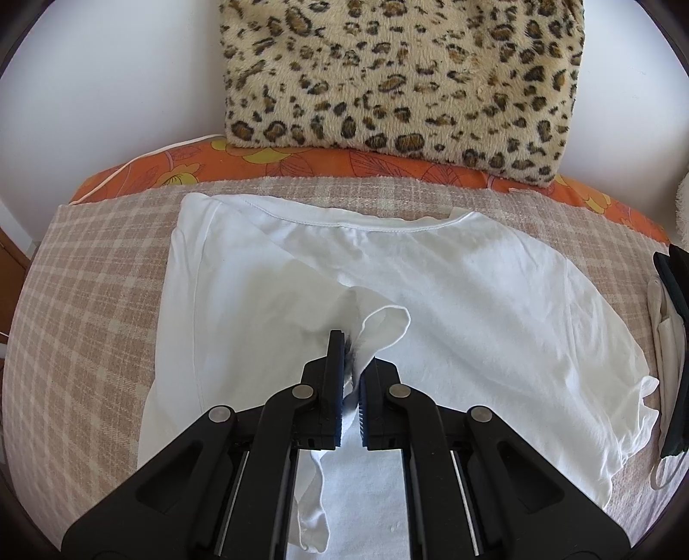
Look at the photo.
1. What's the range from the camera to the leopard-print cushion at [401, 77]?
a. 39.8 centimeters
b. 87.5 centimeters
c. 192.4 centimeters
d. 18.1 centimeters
d
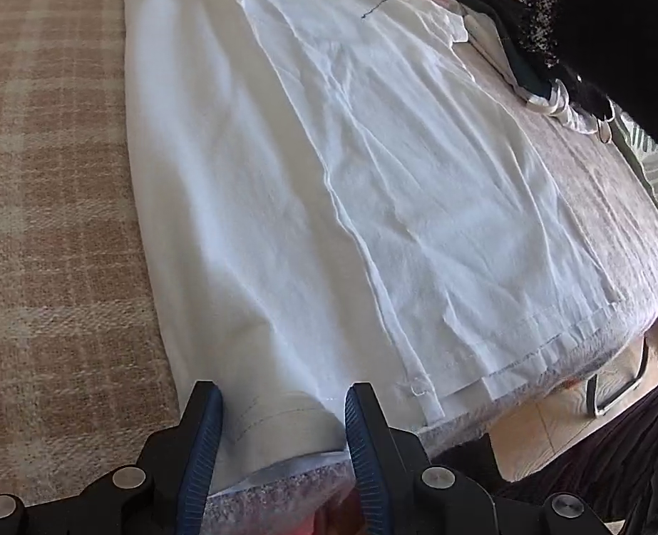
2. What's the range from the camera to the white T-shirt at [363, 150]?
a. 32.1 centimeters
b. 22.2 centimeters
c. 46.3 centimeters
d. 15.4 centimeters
b
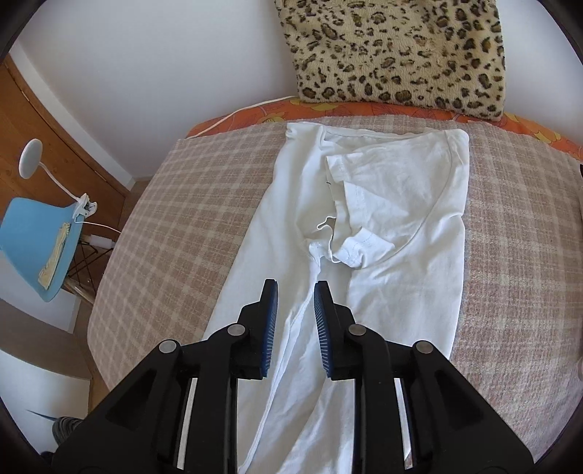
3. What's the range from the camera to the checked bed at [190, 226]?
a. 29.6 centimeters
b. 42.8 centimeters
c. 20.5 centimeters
a
